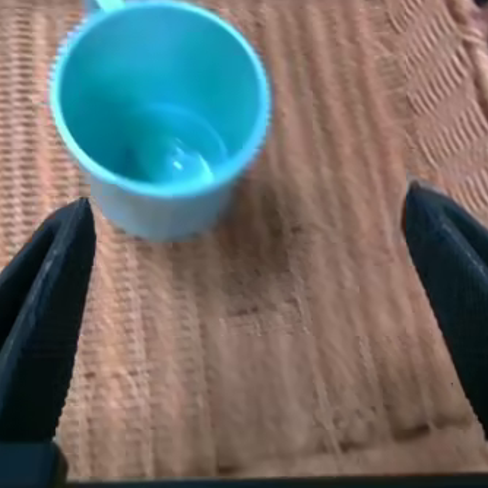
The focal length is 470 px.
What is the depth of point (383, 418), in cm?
24.2
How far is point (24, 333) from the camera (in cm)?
8.3
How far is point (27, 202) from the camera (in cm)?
25.6
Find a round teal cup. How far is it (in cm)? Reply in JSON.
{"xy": [158, 81], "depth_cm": 21.6}
